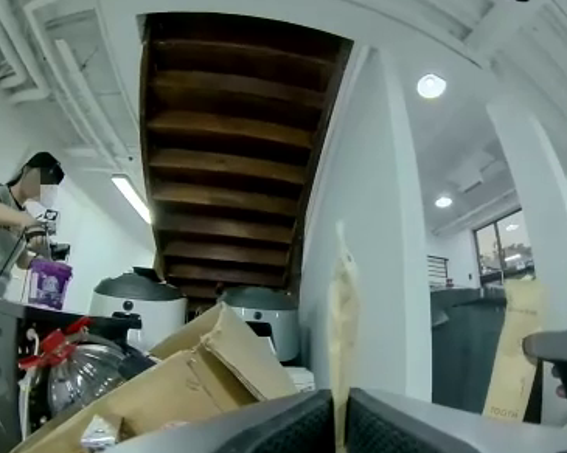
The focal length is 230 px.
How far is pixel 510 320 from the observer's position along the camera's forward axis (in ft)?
0.536

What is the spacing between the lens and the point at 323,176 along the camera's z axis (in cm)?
204.5

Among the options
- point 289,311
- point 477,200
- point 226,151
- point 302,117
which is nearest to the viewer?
point 289,311

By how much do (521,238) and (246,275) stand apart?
5.938 meters

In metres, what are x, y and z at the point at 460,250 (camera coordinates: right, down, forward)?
(4.862, 0.472, 5.318)

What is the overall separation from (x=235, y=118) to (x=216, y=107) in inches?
5.68

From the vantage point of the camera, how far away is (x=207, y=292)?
2344 millimetres

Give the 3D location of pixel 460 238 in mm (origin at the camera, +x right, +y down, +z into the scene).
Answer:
(4962, 120, 5481)

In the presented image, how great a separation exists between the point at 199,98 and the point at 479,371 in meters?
2.077

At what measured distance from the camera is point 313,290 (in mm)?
1826

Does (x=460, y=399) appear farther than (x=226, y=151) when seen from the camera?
No

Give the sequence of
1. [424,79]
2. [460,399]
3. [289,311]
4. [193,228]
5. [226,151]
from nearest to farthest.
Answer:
[460,399] → [289,311] → [226,151] → [193,228] → [424,79]

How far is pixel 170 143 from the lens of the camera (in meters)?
1.724

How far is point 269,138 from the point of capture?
1.605 m

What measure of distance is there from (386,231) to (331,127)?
4.700 ft

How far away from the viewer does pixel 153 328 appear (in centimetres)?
108.7

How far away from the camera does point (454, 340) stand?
0.613 m

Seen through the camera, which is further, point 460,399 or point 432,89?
point 432,89

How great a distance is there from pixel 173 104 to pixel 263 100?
61.8 cm

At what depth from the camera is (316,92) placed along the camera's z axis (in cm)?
151.9

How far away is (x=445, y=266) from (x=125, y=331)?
21.305ft

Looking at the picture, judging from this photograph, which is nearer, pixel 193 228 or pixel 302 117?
pixel 302 117

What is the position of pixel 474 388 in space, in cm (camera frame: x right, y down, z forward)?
(64.0, 53.9, 49.7)
